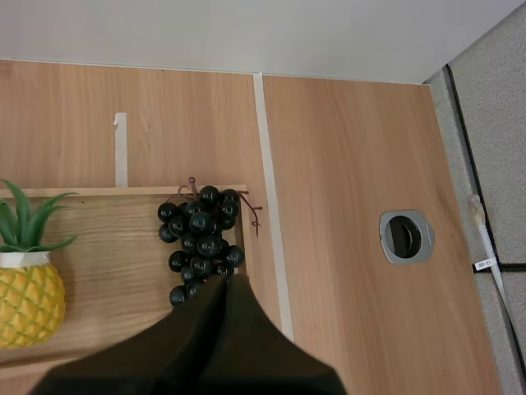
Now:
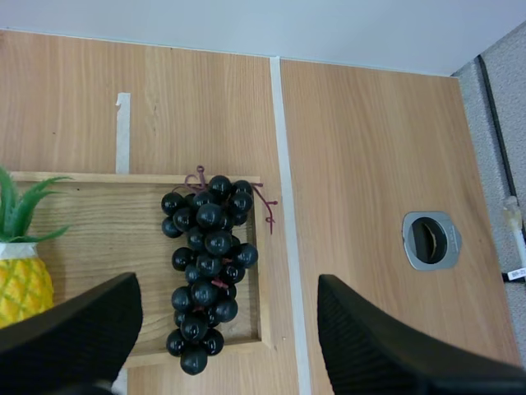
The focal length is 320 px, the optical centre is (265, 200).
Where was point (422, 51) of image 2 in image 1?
[393, 63]
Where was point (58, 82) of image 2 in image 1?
[61, 106]
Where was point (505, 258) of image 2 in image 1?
[474, 251]
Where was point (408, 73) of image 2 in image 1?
[383, 83]
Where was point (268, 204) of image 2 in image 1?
[254, 209]
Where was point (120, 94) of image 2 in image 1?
[117, 114]
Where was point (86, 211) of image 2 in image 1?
[91, 222]
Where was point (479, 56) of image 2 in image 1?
[447, 65]
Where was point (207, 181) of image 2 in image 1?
[198, 191]
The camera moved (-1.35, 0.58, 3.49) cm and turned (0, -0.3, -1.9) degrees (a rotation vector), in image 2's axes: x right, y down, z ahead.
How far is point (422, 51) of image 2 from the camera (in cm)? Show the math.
Same point in image 1: (393, 63)
Lens distortion: small
Without the rotation = (393, 63) rotated by (0, 0.3, 1.9) degrees = (399, 67)
Disparity in x = 399 - 422 = -23 px
Pixels from centre = 399 - 265 = 134 px
Depth = (focal length * move right - pixels from centre * move ahead) / disparity = (320 * (-1.35) - 134 * 3.49) / (-23) = (-432 - 467.66) / (-23) = -899.66 / (-23) = 39.1 cm
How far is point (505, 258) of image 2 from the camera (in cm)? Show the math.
Same point in image 1: (474, 251)
Lens distortion: small
Without the rotation = (474, 251) rotated by (0, 0.3, 1.9) degrees = (475, 258)
Disparity in x = 475 - 505 = -30 px
Pixels from centre = 475 - 265 = 210 px
Depth = (focal length * move right - pixels from centre * move ahead) / disparity = (320 * (-1.35) - 210 * 3.49) / (-30) = (-432 - 732.9) / (-30) = -1164.9 / (-30) = 38.8 cm
